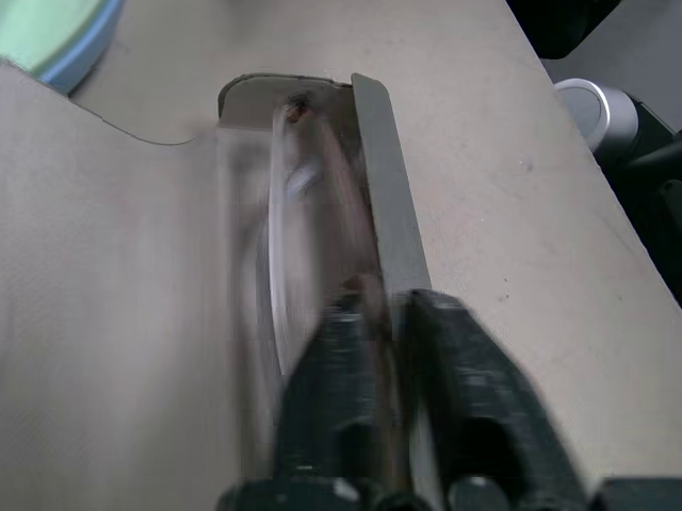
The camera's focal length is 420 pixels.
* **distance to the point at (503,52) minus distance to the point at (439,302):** 10cm.
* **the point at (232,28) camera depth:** 16cm.
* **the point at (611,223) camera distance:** 16cm.
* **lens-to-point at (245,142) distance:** 14cm.
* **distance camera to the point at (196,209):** 14cm.
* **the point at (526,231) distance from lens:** 15cm.
